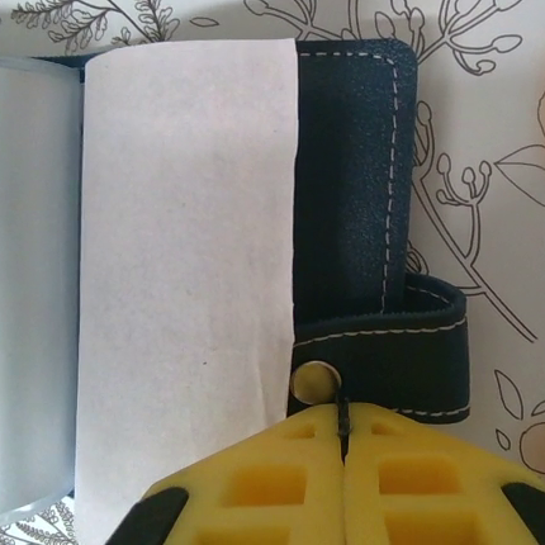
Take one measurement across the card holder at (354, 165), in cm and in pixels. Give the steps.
True size ≈ 6.4 cm
Edge pixels: (380, 39), (380, 404)
Size in the image = 404 - 39 = 365 px
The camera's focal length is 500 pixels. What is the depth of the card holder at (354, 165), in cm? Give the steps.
Depth = focal length × true size / size in the image = 500 × 6.4 / 365 = 8.8 cm
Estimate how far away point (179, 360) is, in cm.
8.6
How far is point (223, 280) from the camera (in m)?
0.083
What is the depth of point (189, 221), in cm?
8.4
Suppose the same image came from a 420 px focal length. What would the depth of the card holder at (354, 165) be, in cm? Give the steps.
Depth = focal length × true size / size in the image = 420 × 6.4 / 365 = 7.4 cm
